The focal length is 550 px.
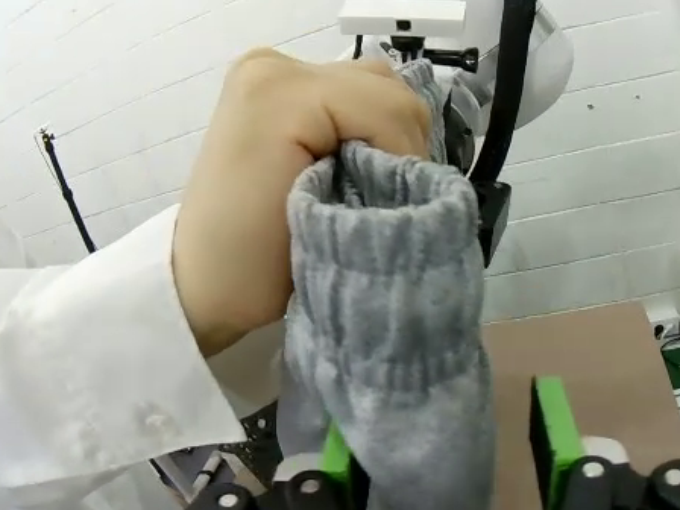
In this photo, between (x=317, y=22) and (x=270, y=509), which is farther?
(x=317, y=22)

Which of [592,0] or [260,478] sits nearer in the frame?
[260,478]

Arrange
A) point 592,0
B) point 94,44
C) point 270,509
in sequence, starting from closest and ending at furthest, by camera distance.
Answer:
point 270,509 → point 592,0 → point 94,44

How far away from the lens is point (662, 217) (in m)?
1.59

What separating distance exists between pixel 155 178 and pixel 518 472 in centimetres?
184.9

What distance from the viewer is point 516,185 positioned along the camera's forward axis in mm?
1704

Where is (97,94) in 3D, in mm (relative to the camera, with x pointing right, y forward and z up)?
(-974, 1979, 621)

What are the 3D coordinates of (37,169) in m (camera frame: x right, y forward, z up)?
(-1.393, 2.231, 0.374)

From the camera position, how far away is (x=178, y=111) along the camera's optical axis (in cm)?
192.6

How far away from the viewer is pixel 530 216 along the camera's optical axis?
173.5 cm

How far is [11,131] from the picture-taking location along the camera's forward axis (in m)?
2.18

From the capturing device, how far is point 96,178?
2159 millimetres

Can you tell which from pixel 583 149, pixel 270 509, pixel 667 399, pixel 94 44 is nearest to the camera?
pixel 270 509

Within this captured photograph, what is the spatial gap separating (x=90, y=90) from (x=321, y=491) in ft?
7.34

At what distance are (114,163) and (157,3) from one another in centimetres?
67.6

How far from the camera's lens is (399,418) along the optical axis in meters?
0.13

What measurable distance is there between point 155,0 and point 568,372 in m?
1.79

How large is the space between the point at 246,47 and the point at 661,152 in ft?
4.62

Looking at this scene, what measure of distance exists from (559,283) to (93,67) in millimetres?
1937

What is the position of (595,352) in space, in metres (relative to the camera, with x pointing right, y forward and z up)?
(0.361, 0.714, -0.143)

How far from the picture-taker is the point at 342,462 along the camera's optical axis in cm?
12.9

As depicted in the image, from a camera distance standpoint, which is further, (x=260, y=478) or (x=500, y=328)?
(x=500, y=328)

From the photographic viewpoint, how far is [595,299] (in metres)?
1.79
